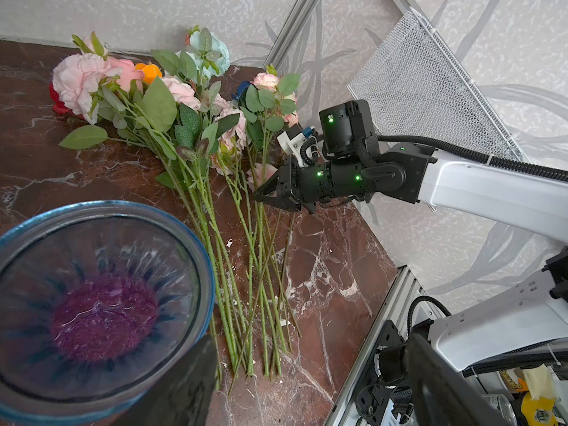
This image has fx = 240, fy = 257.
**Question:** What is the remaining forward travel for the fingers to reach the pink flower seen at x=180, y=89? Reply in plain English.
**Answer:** The approach depth from the fingertips to the pink flower seen at x=180, y=89 is about 350 mm.

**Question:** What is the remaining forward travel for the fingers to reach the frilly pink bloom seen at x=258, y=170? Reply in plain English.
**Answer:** The approach depth from the fingertips to the frilly pink bloom seen at x=258, y=170 is about 402 mm.

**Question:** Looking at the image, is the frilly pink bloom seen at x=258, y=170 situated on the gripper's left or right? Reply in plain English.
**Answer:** In the photo, the frilly pink bloom seen at x=258, y=170 is found to the left of the gripper.

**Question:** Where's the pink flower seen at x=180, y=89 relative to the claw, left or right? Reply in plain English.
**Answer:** To bring the tool in line with the pink flower seen at x=180, y=89, nudge it left.

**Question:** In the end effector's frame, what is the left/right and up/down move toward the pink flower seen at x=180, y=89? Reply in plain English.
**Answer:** The alignment correction needed for the pink flower seen at x=180, y=89 in the tool frame is 196 mm to the left and 81 mm up.

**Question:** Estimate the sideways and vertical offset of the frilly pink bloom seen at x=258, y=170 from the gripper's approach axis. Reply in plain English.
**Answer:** To center the frilly pink bloom seen at x=258, y=170 on the tool axis, the gripper moves 98 mm to the left and 57 mm down.

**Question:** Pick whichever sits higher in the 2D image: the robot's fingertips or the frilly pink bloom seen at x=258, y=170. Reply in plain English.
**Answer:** In the 2D image, the frilly pink bloom seen at x=258, y=170 appears higher than the robot's fingertips.

